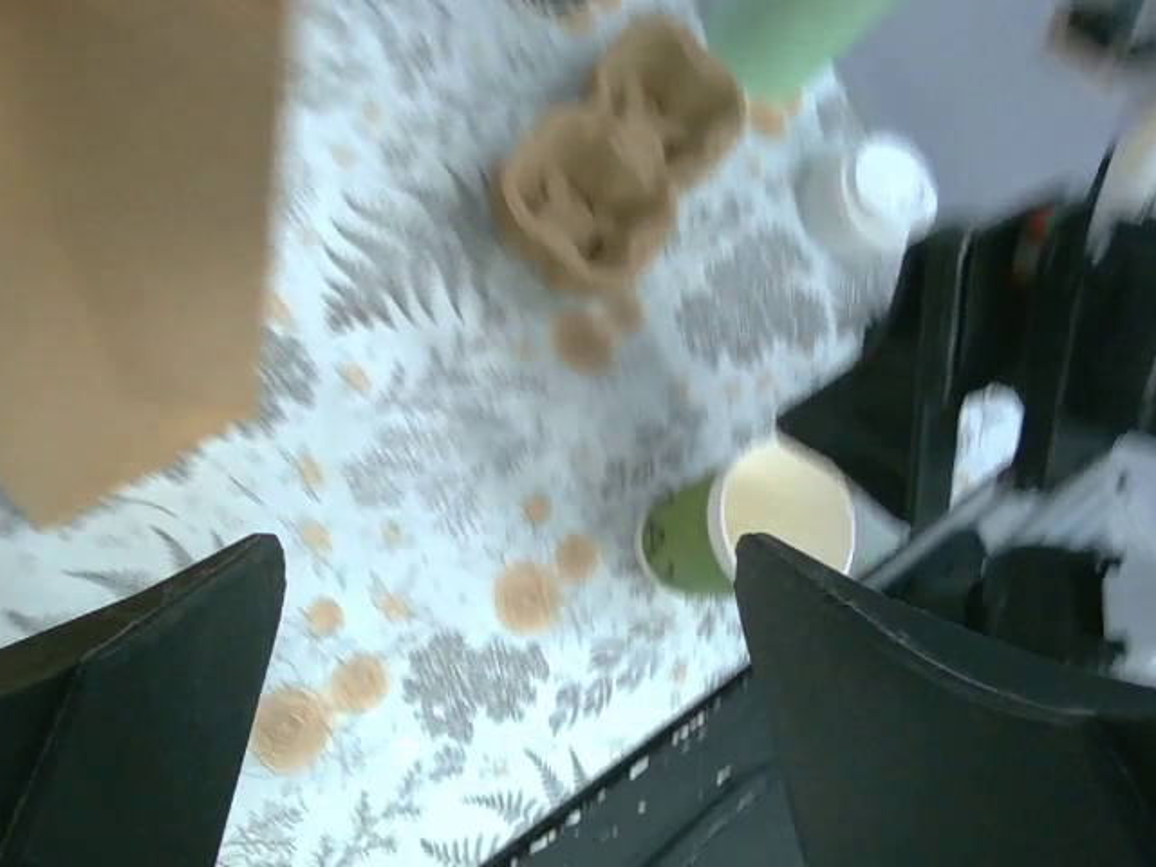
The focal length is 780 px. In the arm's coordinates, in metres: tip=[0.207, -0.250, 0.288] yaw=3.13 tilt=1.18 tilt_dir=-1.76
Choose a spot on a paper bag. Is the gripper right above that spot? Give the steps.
Paper bag: at (17, 149)
Where the gripper would land: (305, 612)
Offset right in the picture ≈ -0.100 m
Offset up in the picture ≈ 0.082 m
Picture right, in the arm's axes = (cos(yaw), sin(yaw)) = (cos(3.13), sin(3.13)) = (-1.000, 0.012)
Picture up, in the arm's axes = (-sin(yaw), cos(yaw)) = (-0.012, -1.000)
Move = offset right × picture right + offset up × picture up = -0.100 × (-1.000, 0.012) + 0.082 × (-0.012, -1.000) = (0.099, -0.083) m
New position = tip + move = (0.207, -0.250) + (0.099, -0.083) = (0.306, -0.333) m
Distance to move = √(0.099² + (-0.083)²) = 0.129 m
Lined up (within 0.02 m)? 0.129 ≥ 0.02, so no
